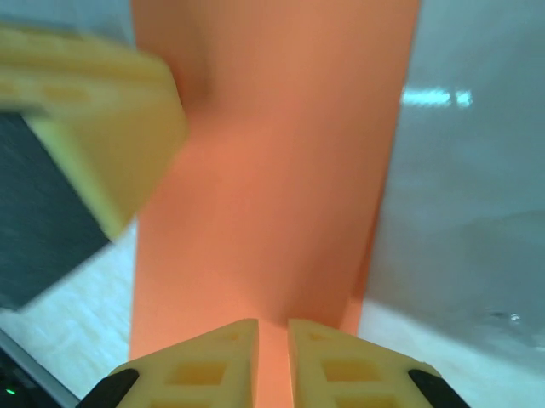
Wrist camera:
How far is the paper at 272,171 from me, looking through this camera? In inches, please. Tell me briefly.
The distance between the lens and the paper at 272,171 is 4.2 inches.
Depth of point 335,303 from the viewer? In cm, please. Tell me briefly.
Point 335,303 sits 10.9 centimetres from the camera.
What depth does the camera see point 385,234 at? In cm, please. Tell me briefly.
Along the camera's viewing axis, point 385,234 is 9.3 centimetres out.
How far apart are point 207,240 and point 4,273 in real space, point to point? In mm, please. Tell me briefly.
Point 4,273 lies at a distance from point 207,240 of about 73 millimetres.
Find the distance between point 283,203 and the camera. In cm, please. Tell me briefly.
The camera is separated from point 283,203 by 10.8 centimetres.
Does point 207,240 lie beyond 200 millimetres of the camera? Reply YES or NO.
NO
